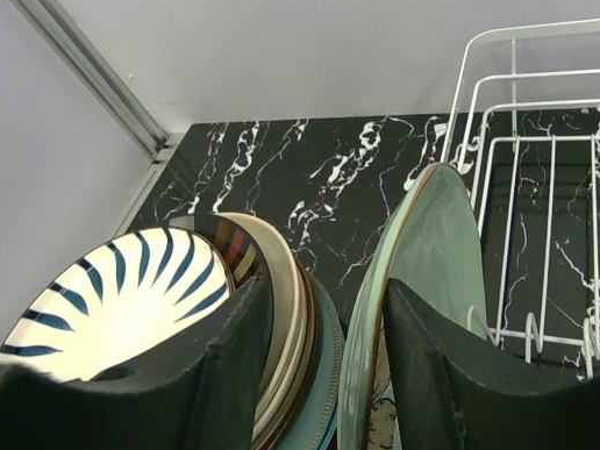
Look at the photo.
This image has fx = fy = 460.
Prompt: Report the depth value at pixel <593, 231>. Round it.
Response: approx. 34 cm

Prompt: Estimate the distance from the camera to pixel <484, 176>. Round it.
Response: approx. 41 cm

Prompt: Identify the one closer to the camera: pixel <149, 180> or pixel <9, 112>.
Response: pixel <9, 112>

Prompt: Which of the two, pixel <136, 259> or pixel <90, 154>, is further from the camera?
Response: pixel <90, 154>

Prompt: What is the depth value of pixel <308, 70>? Round it.
Response: approx. 49 cm

Prompt: Taking depth into account, what's the distance between pixel <593, 231> and pixel <90, 154>? Round it.
Response: approx. 58 cm

Prompt: How far from pixel <9, 112> is pixel <149, 180>? Round it.
Response: approx. 18 cm

